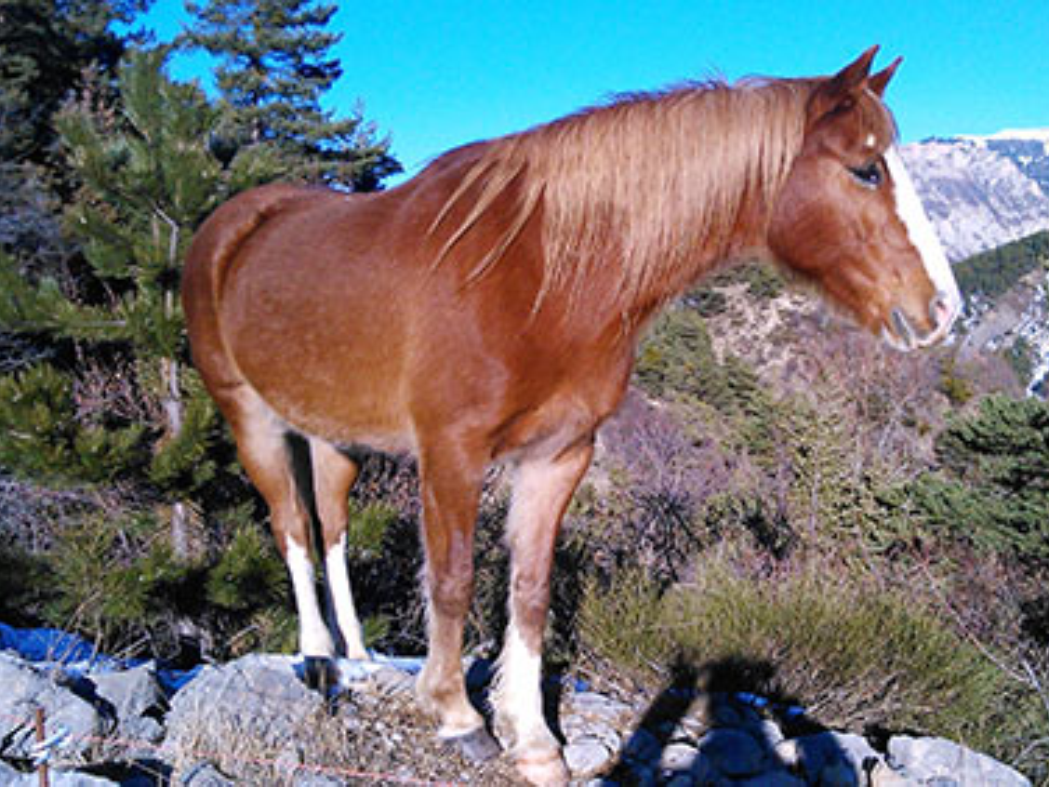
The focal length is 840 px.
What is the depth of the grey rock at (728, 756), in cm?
302.5
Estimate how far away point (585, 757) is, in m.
2.898
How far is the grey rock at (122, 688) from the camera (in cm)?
272.5
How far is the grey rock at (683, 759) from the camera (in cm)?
300.4
